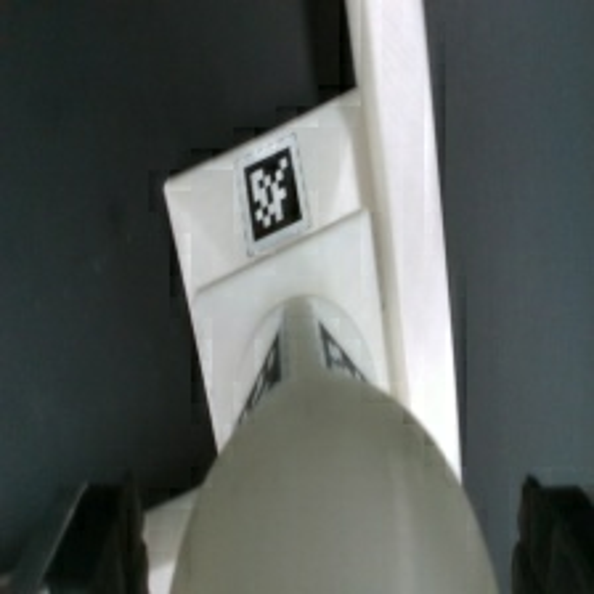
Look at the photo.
depth at the bulb seen at (324,478) = 2.5 in
estimated depth of pixel (141,107) = 6.8 in
pixel (277,356) distance to camera = 4.2 in
camera range to pixel (282,422) = 2.8 in
the bulb seen at (324,478) to pixel (308,176) straight line = 4.5 in
